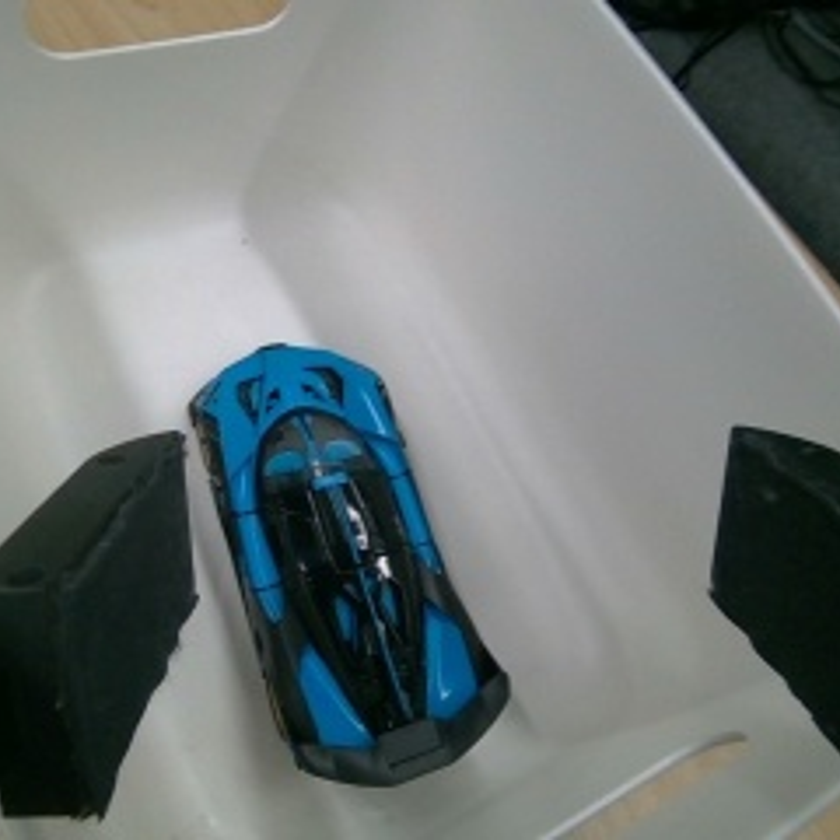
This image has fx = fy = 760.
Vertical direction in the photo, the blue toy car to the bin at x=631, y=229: up.
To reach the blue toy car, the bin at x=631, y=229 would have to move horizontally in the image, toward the left.
